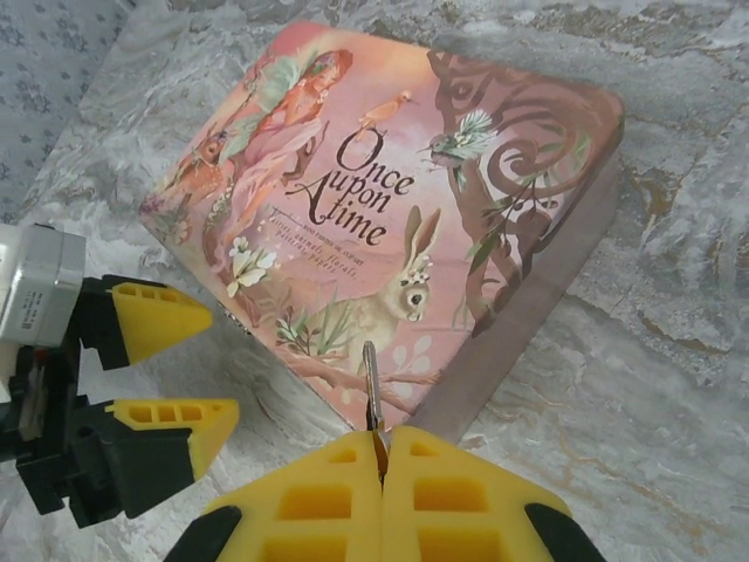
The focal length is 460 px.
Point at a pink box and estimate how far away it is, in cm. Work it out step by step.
Location: (406, 198)
Edges: (276, 354), (489, 62)
Span in the image = sqrt((489 - 276)**2 + (354 - 62)**2) = 361 px
True span ~ 17.7 cm
Depth = focal length * true span / span in the image = 460 * 17.7 / 361 = 22.6 cm
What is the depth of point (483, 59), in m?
0.34
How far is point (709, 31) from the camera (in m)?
0.28
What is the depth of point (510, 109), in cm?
21.0
